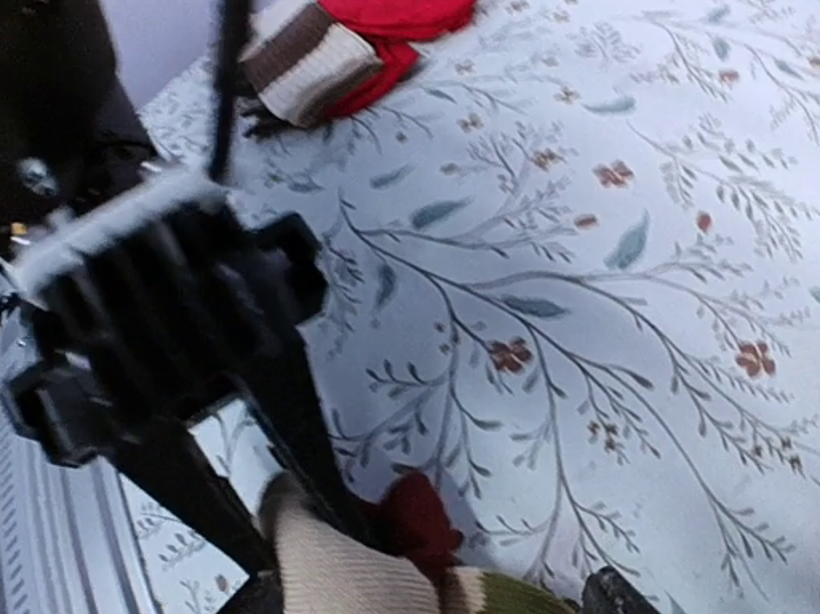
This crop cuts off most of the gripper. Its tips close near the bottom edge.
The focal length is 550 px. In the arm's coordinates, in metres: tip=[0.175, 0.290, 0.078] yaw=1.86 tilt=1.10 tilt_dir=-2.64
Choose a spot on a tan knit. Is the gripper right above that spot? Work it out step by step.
Tan knit: pixel (362, 610)
Going straight down, the gripper lands at: (506, 611)
Error right in the image ≈ -0.030 m
Error up in the image ≈ 0.002 m
Image right, in the arm's axes = (cos(yaw), sin(yaw)) = (cos(1.86), sin(1.86)) = (-0.285, 0.958)
Image up, in the arm's axes = (-sin(yaw), cos(yaw)) = (-0.958, -0.285)
Move = error right × image right + error up × image up = -0.030 × (-0.285, 0.958) + 0.002 × (-0.958, -0.285) = (0.007, -0.029) m
Goal = tip + move = (0.175, 0.290) + (0.007, -0.029) = (0.182, 0.261) m
Distance to move = √(0.007² + (-0.029)²) = 0.030 m
Lined up (within 0.02 m)? 0.030 ≥ 0.02, so no
